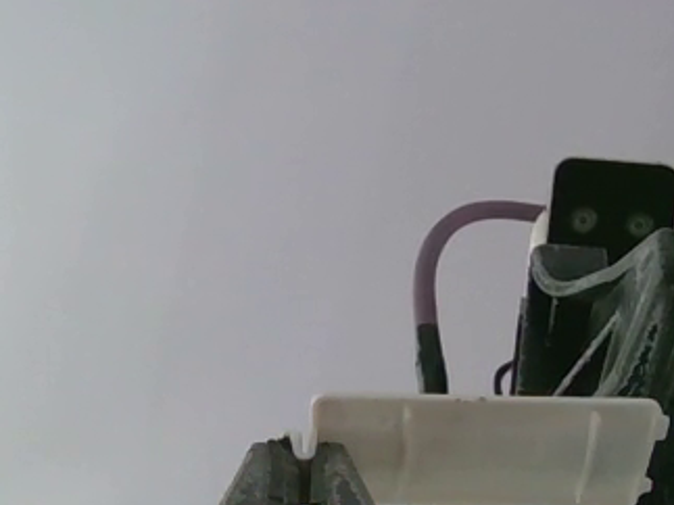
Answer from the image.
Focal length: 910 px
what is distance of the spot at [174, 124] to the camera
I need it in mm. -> 674 millimeters from the camera.
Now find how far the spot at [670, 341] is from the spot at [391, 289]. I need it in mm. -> roughly 501 millimeters
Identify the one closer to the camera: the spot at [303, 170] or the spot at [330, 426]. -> The spot at [330, 426] is nearer.
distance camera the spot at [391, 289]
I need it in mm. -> Approximately 660 millimeters.
